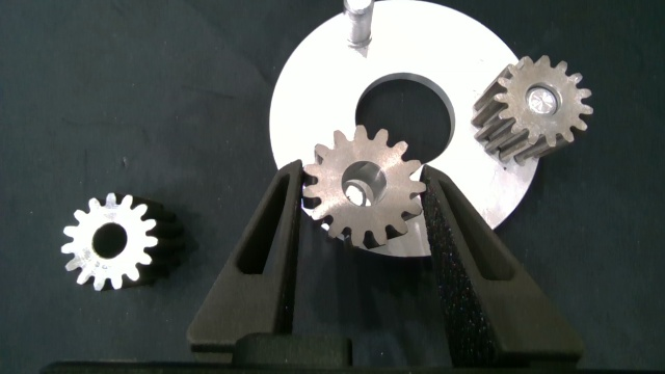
(1) Tell me if the white carrier disc at 311,84 is nearer to the camera than 9 cm.
Solution: no
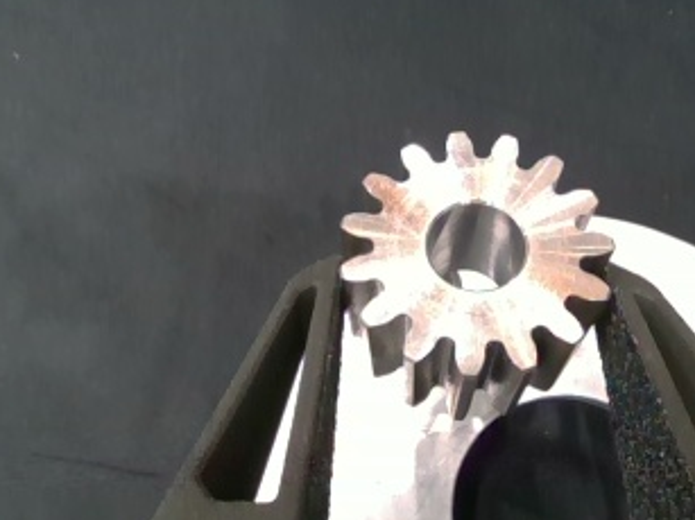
(2) Tell me if the surface at 569,68 is nearer to the camera than 8.7 cm.
Solution: no
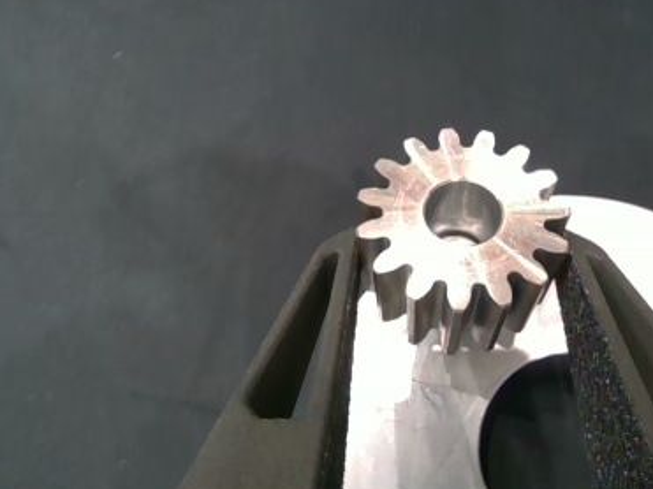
(3) Tell me if the surface at 50,37 is nearer to the camera than 9 cm.
Solution: no
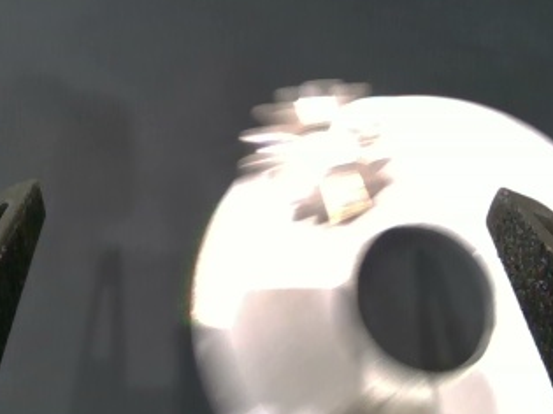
(4) Tell me if the disc at 272,342 is nearer to the camera than 8.6 cm.
Solution: no
